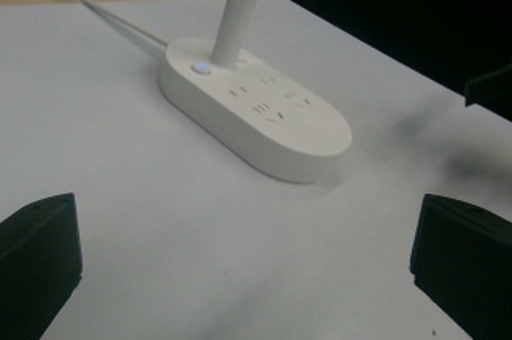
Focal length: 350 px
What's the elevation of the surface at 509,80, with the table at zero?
87 millimetres

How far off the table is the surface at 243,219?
0 millimetres

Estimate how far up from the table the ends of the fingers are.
85 millimetres

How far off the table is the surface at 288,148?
30 millimetres

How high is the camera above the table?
166 millimetres

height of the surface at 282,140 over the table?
31 millimetres

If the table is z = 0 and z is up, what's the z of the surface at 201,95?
26 millimetres

